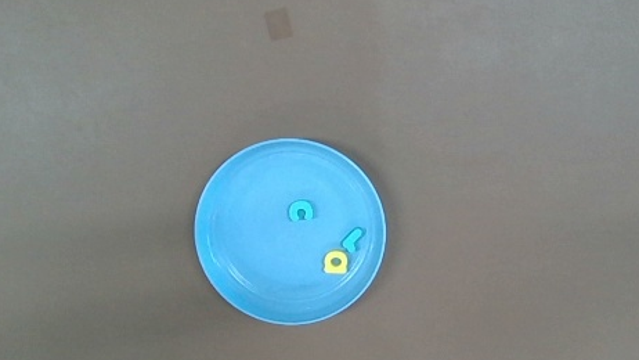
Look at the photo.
1. Set the gripper width for the blue plate: how wide is it? (Unit: mm)
It measures about 196 mm.
